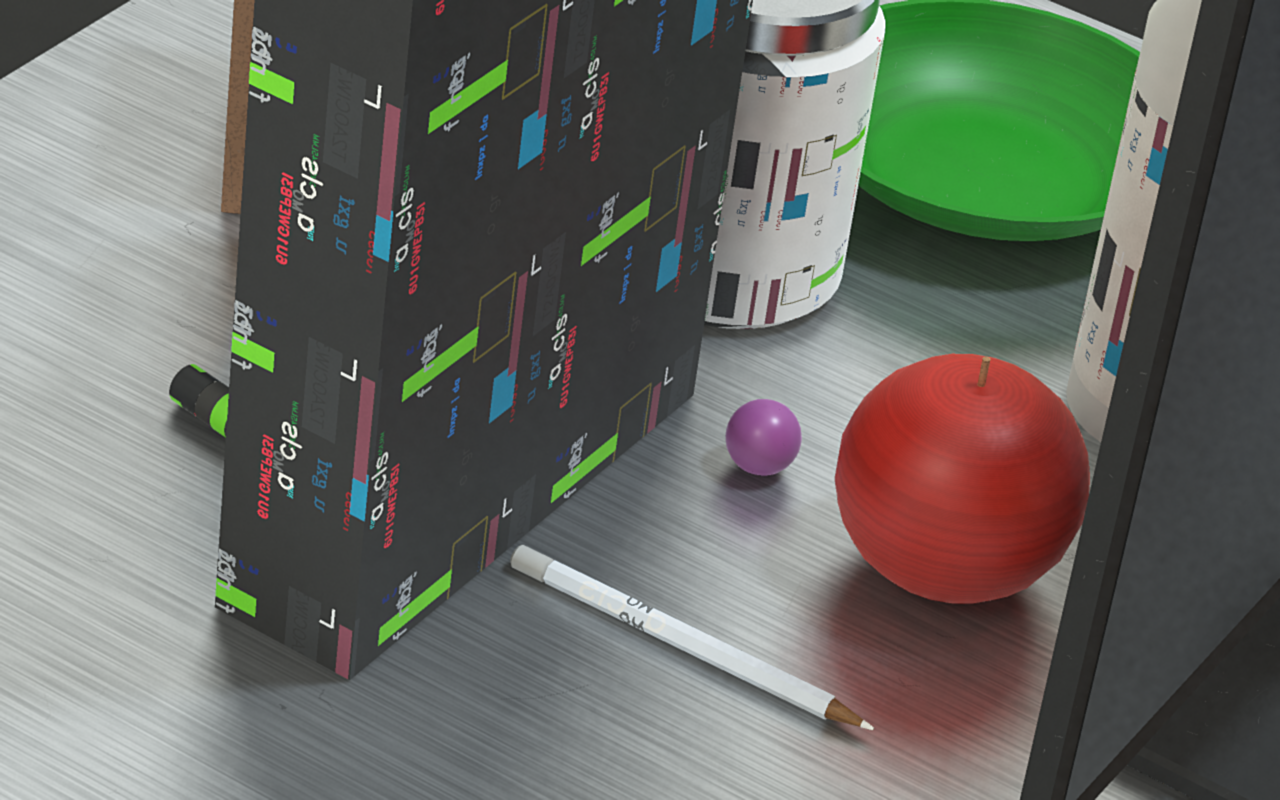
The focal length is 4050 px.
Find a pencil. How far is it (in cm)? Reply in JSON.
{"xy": [683, 636], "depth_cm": 127.3}
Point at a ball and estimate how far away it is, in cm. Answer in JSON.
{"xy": [763, 437], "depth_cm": 133.8}
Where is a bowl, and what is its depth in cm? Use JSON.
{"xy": [996, 118], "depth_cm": 154.5}
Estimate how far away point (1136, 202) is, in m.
1.340
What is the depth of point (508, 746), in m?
1.232
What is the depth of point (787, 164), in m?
1.375
